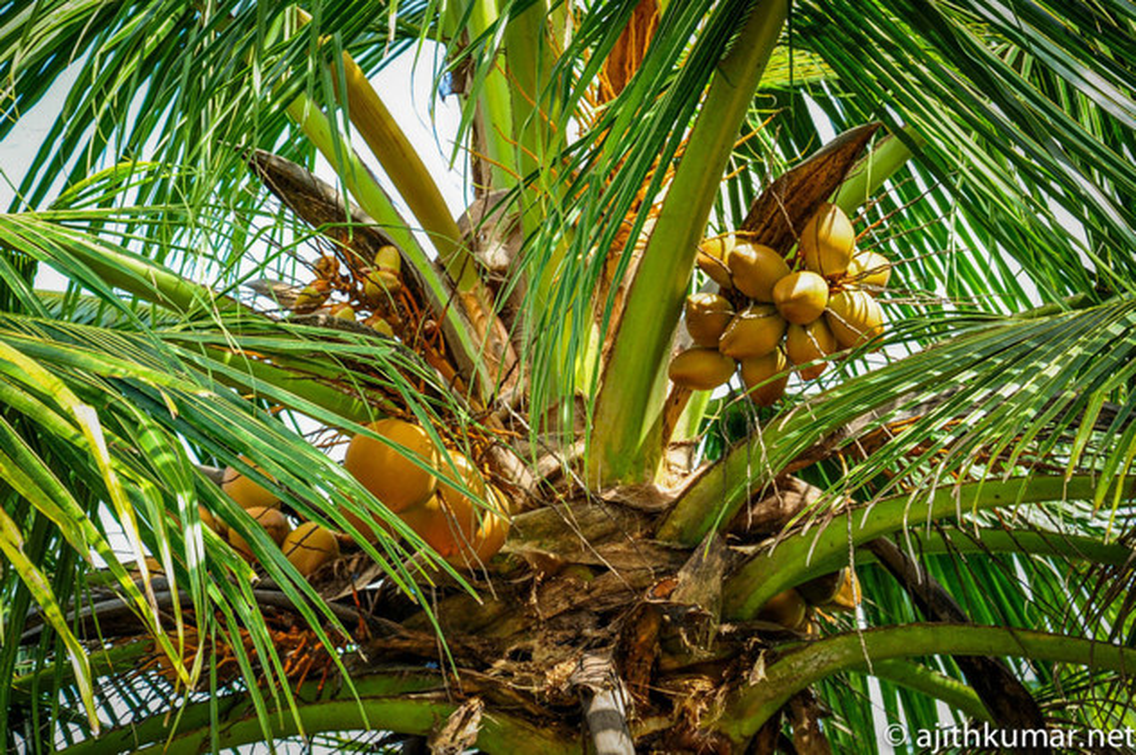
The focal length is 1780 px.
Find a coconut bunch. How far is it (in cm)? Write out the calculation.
Location: (398, 495)
Endpoints: (214, 524), (505, 498)
Size in pixels = √((505 - 214)² + (524 - 498)²) = 292 px
True size ≈ 59.1 cm
Depth = focal length · true size / size in pixels = 1780 · 59.1 / 292 = 360.3 cm
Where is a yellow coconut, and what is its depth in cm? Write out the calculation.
Location: (461, 518)
Endpoints: (439, 466), (480, 561)
Size in pixels = √((480 - 439)² + (561 - 466)²) = 103 px
True size ≈ 21.2 cm
Depth = focal length · true size / size in pixels = 1780 · 21.2 / 103 = 366.4 cm
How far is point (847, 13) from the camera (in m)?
3.387
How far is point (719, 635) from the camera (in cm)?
371.1
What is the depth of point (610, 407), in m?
3.895
